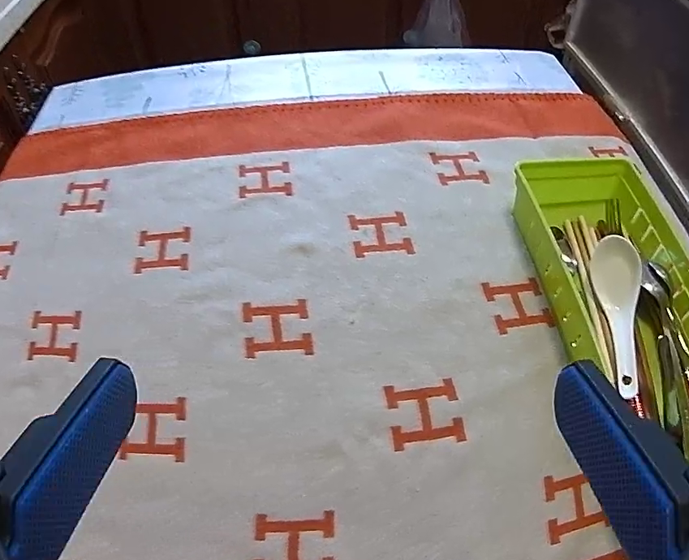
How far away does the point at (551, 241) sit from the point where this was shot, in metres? 0.322 meters
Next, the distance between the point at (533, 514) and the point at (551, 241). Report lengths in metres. 0.180 meters
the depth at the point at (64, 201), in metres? 0.413 meters
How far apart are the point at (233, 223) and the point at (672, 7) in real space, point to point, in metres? 0.815 meters
